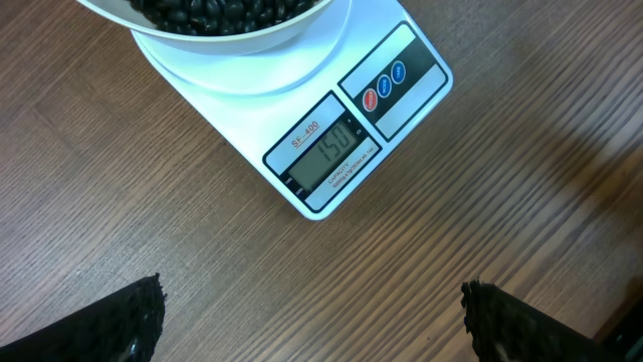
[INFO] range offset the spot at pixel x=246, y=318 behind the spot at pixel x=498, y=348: 0.159 meters
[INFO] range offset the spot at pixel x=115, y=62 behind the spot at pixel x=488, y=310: 0.135 meters
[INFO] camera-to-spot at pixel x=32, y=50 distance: 0.217 meters
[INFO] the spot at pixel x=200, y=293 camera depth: 0.237 meters
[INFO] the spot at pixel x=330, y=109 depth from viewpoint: 0.223 meters
